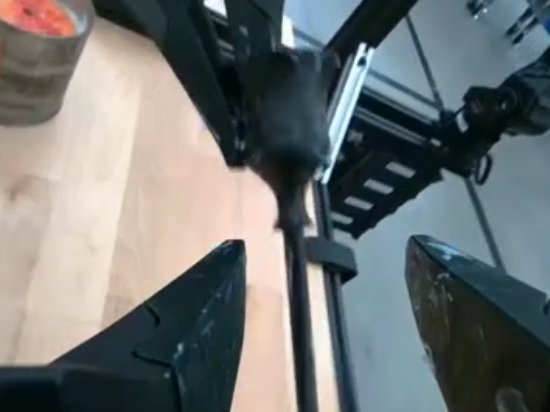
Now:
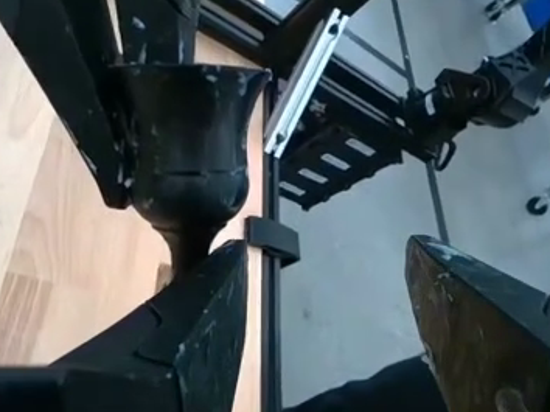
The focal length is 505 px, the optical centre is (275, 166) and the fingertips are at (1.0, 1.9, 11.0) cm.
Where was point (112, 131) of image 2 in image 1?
[229, 109]
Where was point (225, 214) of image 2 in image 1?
[316, 161]
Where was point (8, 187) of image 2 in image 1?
[99, 223]
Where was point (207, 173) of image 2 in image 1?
[300, 130]
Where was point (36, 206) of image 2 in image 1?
[123, 237]
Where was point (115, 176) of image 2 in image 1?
[233, 142]
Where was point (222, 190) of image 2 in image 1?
[313, 141]
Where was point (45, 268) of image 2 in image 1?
[138, 289]
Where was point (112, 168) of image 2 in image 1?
[231, 137]
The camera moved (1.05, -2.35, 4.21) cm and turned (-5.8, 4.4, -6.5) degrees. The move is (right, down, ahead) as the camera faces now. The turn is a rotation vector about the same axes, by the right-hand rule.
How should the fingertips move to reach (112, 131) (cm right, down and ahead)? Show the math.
Match in image 1: (229, 109)
Lens distortion: small
Corrected for the turn = (229, 109) rotated by (5.8, -4.4, 6.5) degrees = (198, 48)
Disparity in x = 198 - 112 = 86 px
Pixels from centre = 198 - 275 = -77 px
Depth = (focal length * move right - pixels from centre * move ahead) / disparity = (505 * 1.05 - (-77) * 4.21) / 86 = (530.25 - (-324.17)) / 86 = 854.42 / 86 = 9.9 cm
Right of the camera = (x - centre x) * depth / focal length = (112 - 275) * 9.9 / 505 = -3.2 cm
Down from the camera = (y - centre y) * depth / focal length = (131 - 166) * 9.9 / 505 = -0.7 cm
Offset = (right, down, depth) - fingertips = (-3.2, -0.7, 9.9) - (1.0, 1.9, 11.0) = (-4.2, -2.6, -1.1) cm
Between the fingers? no
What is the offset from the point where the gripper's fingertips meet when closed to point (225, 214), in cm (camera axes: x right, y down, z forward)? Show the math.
Match in image 1: (316, 161)
Lens distortion: small
Corrected for the turn = (316, 161) rotated by (5.8, -4.4, 6.5) degrees = (281, 112)
Disparity in y = 112 - 214 = -102 px
Pixels from centre = 112 - 166 = -54 px
Depth = (focal length * move down - pixels from centre * move ahead) / disparity = (505 * (-2.35) - (-54) * 4.21) / (-102) = (-1186.75 - (-227.34)) / (-102) = -959.41 / (-102) = 9.4 cm
Right of the camera = (x - centre x) * depth / focal length = (225 - 275) * 9.4 / 505 = -0.9 cm
Down from the camera = (y - centre y) * depth / focal length = (214 - 166) * 9.4 / 505 = 0.9 cm
Offset = (right, down, depth) - fingertips = (-0.9, 0.9, 9.4) - (1.0, 1.9, 11.0) = (-1.9, -1.0, -1.6) cm
Between the fingers? maybe
